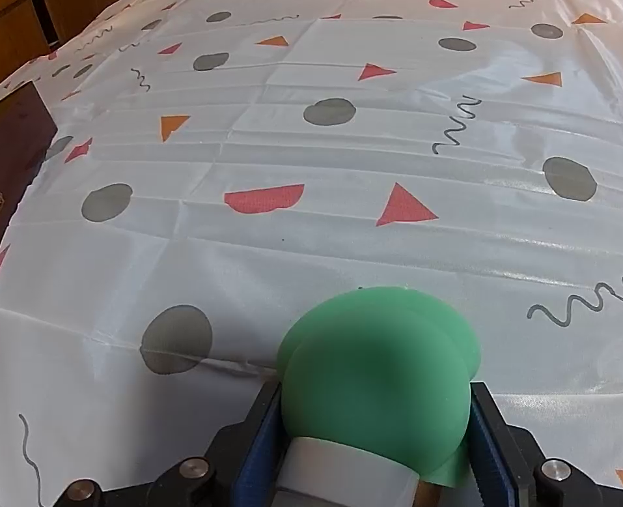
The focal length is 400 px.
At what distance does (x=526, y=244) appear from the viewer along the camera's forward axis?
14.9 cm

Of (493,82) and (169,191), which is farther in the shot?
(493,82)

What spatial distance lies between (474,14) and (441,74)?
151 millimetres

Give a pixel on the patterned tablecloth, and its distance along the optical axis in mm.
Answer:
[441,144], 195 mm

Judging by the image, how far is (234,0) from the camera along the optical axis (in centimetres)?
44.0

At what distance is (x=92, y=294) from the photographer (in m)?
0.164

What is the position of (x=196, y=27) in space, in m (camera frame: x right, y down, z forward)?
(-0.141, -0.261, 0.399)

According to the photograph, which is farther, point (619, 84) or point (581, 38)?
point (581, 38)

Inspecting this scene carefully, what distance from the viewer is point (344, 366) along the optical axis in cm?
9.8

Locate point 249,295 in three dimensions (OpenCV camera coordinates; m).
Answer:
(-0.024, 0.016, 0.153)

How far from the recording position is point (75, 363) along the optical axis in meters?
0.143

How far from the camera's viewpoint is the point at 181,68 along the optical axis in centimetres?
30.8

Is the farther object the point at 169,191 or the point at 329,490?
the point at 169,191

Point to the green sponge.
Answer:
[375,372]

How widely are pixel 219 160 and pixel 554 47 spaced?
28.0cm

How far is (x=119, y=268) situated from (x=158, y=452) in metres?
0.087

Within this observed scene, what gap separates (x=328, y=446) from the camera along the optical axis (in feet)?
0.284

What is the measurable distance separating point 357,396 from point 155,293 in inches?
4.07

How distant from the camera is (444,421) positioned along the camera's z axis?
88 mm
